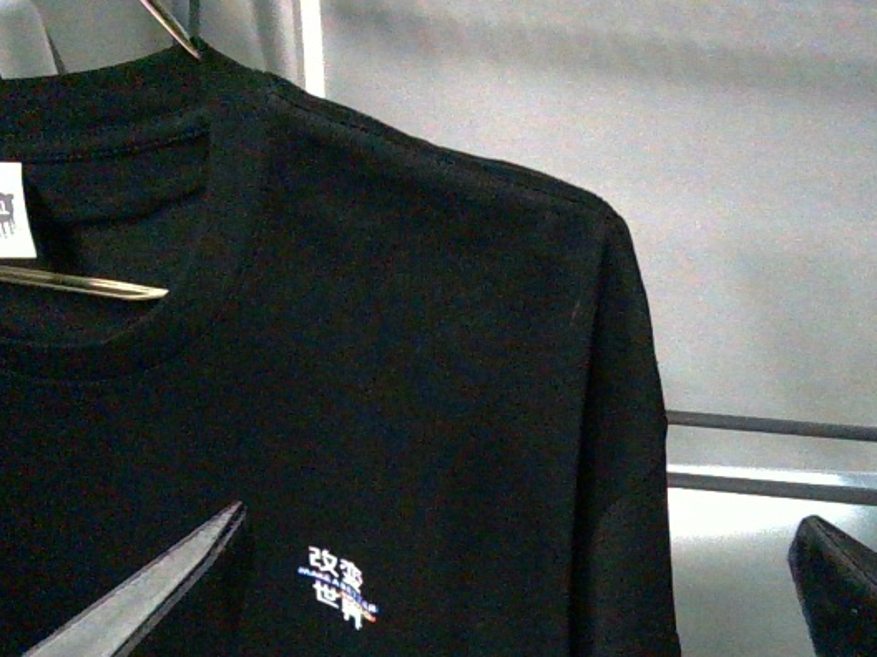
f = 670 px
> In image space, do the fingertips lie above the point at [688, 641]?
yes
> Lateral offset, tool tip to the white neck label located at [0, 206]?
left: 17.8 centimetres
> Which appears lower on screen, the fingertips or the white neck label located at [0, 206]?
the fingertips
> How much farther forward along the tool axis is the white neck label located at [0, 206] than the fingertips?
16.8 centimetres
